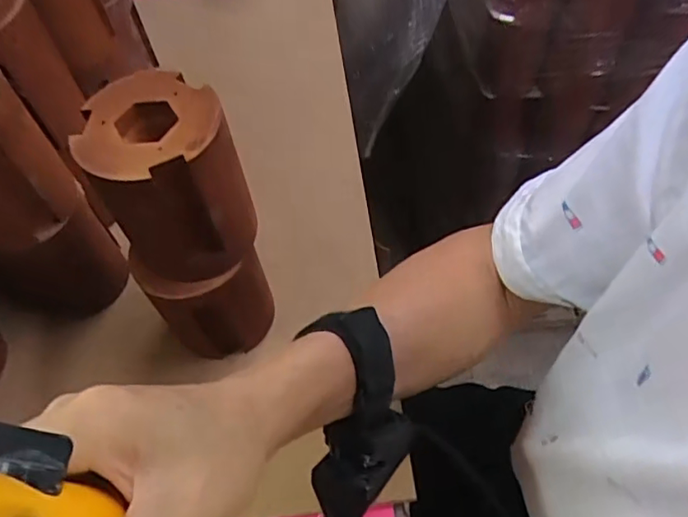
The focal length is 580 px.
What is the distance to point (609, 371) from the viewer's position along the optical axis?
1.015ft

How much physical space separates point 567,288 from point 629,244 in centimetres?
4.7

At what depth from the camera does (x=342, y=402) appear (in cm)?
28.5

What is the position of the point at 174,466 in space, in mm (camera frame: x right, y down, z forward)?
(-56, 69, 191)

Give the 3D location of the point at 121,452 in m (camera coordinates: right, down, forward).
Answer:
(-0.071, 0.062, 0.186)

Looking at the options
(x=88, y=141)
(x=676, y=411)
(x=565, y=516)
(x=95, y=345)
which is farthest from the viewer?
(x=95, y=345)

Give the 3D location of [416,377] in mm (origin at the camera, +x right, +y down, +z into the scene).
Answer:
(41, 67, 328)

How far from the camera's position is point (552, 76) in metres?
0.680

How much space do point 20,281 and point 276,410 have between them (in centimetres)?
26.9

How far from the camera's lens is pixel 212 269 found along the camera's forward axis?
35.9 cm

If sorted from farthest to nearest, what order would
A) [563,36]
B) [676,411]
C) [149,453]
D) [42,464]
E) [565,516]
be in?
[563,36] → [565,516] → [676,411] → [149,453] → [42,464]

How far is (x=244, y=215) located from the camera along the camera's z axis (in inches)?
14.12

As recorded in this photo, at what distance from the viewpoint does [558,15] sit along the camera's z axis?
628mm

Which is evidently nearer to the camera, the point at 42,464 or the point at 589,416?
the point at 42,464

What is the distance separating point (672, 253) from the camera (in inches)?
10.25

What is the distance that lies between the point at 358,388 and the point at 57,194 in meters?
0.235

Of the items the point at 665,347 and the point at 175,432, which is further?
the point at 665,347

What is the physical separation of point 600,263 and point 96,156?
264mm

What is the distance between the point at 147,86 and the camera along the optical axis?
1.005ft

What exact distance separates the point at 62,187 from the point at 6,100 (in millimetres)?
67

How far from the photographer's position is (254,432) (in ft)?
0.741

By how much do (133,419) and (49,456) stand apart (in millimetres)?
30

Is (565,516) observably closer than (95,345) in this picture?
Yes
